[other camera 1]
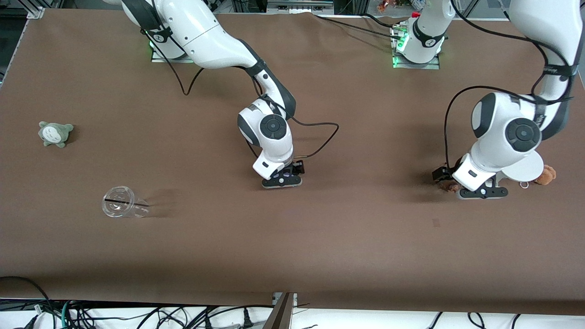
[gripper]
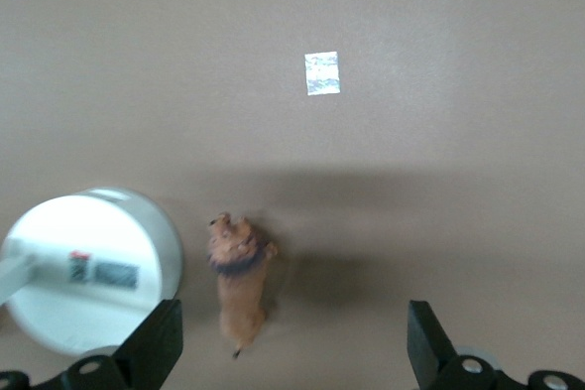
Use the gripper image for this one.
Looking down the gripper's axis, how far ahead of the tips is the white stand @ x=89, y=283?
11.4 cm forward.
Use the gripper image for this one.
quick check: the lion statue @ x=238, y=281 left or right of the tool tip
Should be left.
